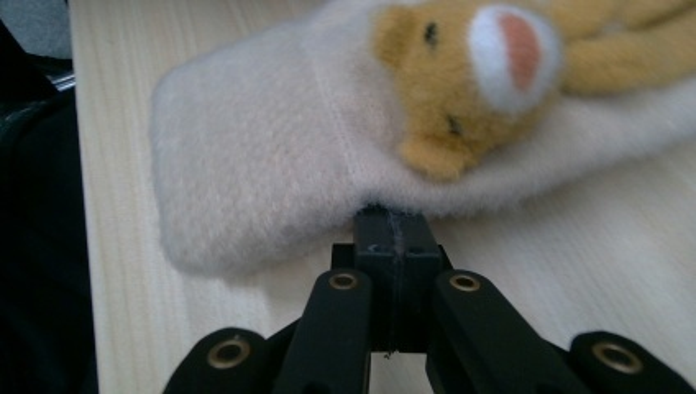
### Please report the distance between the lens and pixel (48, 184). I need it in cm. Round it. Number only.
24

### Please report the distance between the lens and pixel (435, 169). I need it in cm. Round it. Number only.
10

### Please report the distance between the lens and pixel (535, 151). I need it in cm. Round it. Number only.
13

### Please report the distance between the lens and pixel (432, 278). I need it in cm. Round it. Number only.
8

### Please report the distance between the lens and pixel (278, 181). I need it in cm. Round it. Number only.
13

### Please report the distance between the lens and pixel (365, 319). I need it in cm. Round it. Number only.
6

